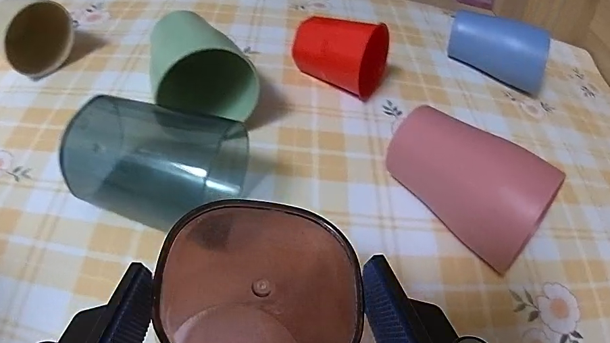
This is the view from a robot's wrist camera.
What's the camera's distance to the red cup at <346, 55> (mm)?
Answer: Approximately 306 mm.
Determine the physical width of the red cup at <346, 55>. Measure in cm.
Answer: That'd be about 5.4 cm.
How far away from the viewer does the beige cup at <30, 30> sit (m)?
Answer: About 0.336 m.
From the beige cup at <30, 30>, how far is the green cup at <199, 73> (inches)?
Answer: Estimated: 7.1 in.
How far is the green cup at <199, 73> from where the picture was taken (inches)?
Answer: Roughly 12.2 in.
